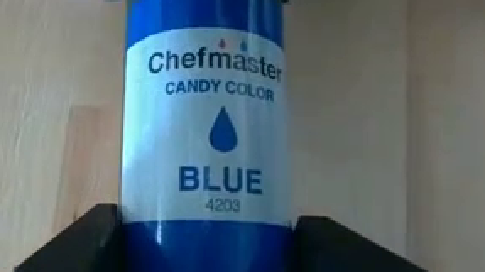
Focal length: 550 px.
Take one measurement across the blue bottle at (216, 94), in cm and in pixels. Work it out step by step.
Real span ≈ 3.1 cm
Endpoints: (124, 94), (284, 94)
Span in the image = 284 - 124 = 160 px
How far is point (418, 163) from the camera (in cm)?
14.6
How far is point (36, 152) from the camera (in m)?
0.16
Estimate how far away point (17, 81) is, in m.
0.16
